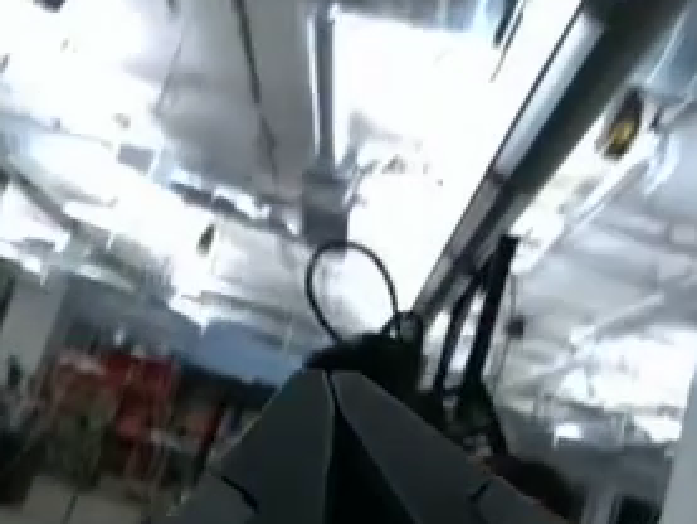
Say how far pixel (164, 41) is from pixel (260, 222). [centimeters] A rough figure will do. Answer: ~176 centimeters
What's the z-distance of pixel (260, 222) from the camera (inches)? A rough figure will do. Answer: ~187 inches
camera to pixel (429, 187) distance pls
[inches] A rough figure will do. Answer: ~142 inches
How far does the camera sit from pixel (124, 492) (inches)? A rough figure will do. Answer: ~182 inches
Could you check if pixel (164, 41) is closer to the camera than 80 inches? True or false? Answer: false
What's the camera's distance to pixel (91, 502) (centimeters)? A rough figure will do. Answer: ~457 centimeters
